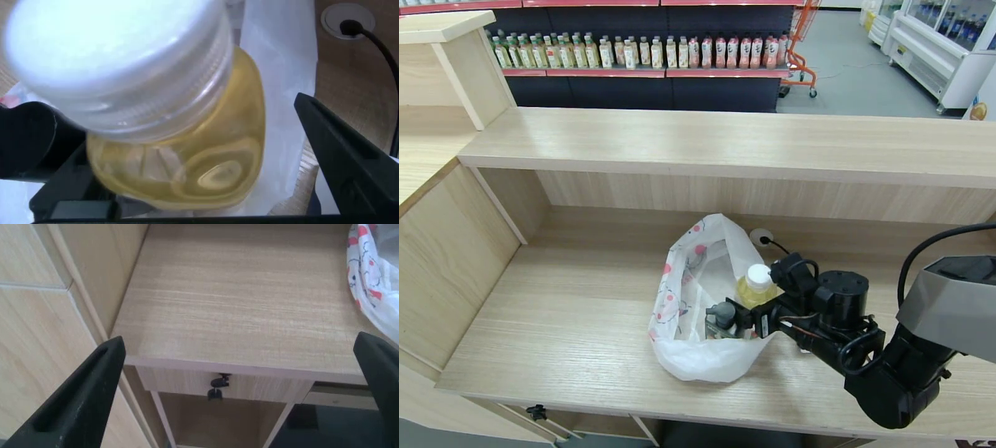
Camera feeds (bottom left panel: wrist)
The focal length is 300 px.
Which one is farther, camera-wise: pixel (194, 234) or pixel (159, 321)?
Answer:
pixel (194, 234)
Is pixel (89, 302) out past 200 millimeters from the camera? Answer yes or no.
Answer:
yes
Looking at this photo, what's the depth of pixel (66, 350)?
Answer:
It's about 443 millimeters away.
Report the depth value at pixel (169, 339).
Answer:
Approximately 433 millimeters.
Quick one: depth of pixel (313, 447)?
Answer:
Somewhere near 1004 millimeters.
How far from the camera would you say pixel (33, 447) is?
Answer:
Looks like 74 millimeters.
